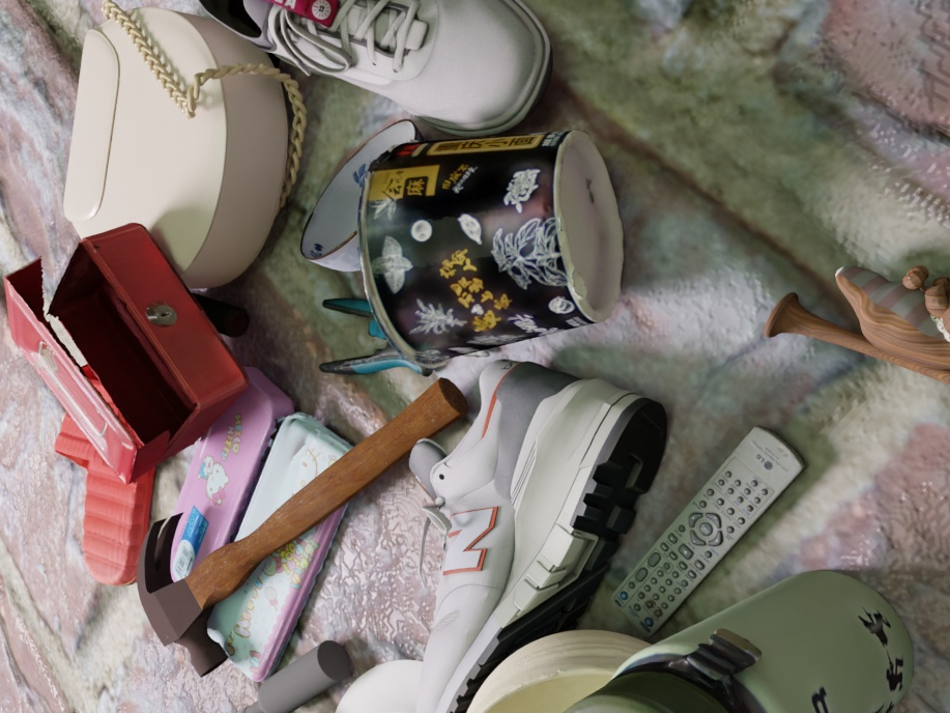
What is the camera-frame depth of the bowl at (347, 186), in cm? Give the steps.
Edge pixels: (398, 120), (329, 269)
Physical size across the view ≈ 10.9 cm
Size in pixels = √((398 − 329)² + (269 − 120)²) = 164 px
Focal length ≈ 950 px
Depth = focal length × physical size ÷ size in pixels = 950 × 10.9 ÷ 164 = 63.1 cm
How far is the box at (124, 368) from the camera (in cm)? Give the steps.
Edge pixels: (34, 260), (176, 454)
Physical size across the view ≈ 17.9 cm
Size in pixels = √((176 − 34)² + (454 − 260)²) = 240 px
Depth = focal length × physical size ÷ size in pixels = 950 × 17.9 ÷ 240 = 70.9 cm
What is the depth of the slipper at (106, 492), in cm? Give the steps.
Edge pixels: (67, 414), (113, 585)
Physical size across the view ≈ 15.7 cm
Size in pixels = √((113 − 67)² + (585 − 414)²) = 177 px
Depth = focal length × physical size ÷ size in pixels = 950 × 15.7 ÷ 177 = 84.3 cm
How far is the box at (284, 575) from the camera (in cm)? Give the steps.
Edge pixels: (249, 368), (261, 681)
Physical size across the view ≈ 24.3 cm
Size in pixels = √((261 − 249)² + (681 − 368)²) = 313 px
Depth = focal length × physical size ÷ size in pixels = 950 × 24.3 ÷ 313 = 73.8 cm
